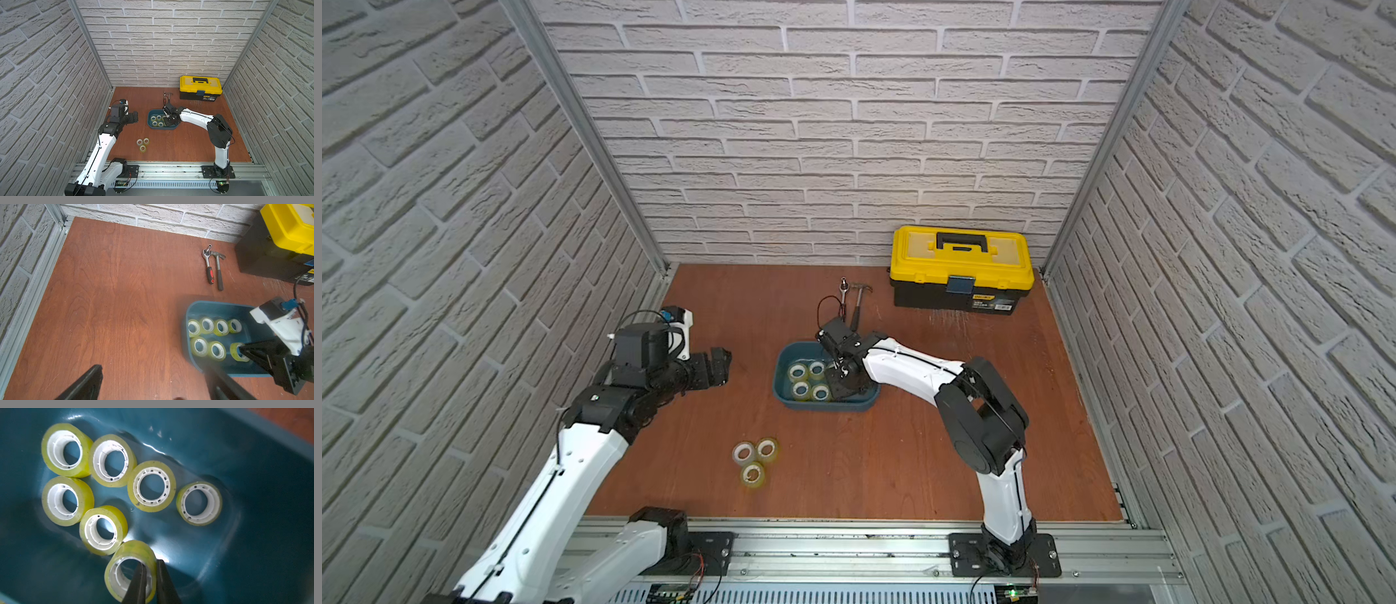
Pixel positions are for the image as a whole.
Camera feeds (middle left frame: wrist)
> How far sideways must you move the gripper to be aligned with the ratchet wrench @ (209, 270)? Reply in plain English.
The sideways correction needed to align the end effector with the ratchet wrench @ (209, 270) is 20.2 cm to the right.
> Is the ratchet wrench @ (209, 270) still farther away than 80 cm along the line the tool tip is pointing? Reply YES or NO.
NO
